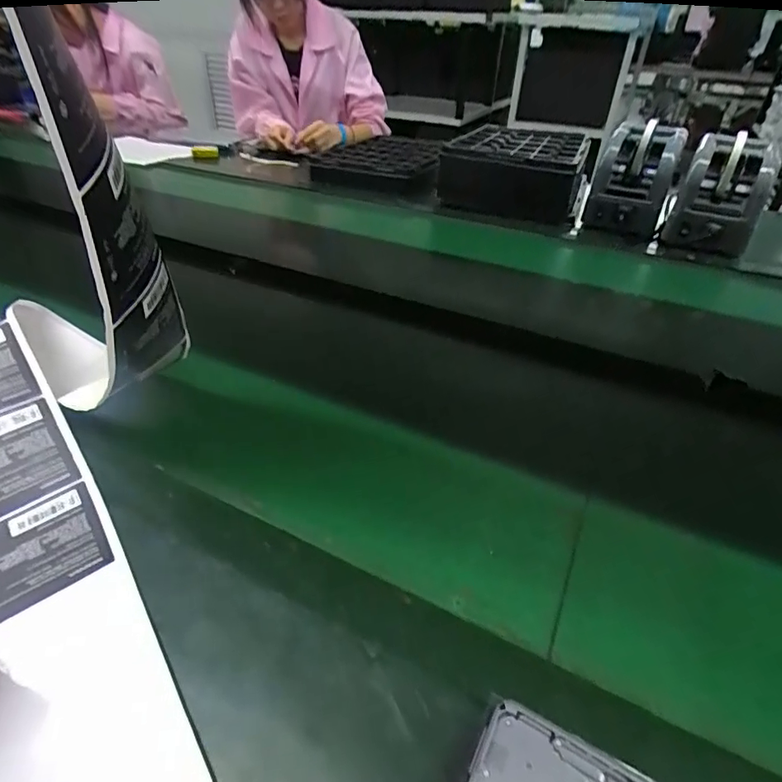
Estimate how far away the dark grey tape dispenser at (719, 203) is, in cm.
74.1
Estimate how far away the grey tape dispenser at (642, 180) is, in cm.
80.8
